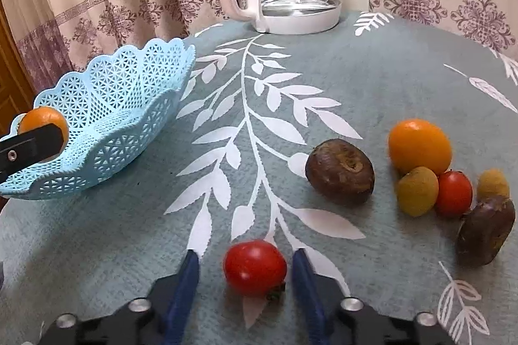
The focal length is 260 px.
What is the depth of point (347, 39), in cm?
28.2
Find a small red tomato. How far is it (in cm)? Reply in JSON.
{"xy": [255, 267], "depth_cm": 10.8}
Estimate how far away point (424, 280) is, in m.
0.104
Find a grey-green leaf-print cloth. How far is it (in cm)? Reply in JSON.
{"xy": [374, 80], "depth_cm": 21.1}
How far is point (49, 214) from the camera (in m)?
0.173
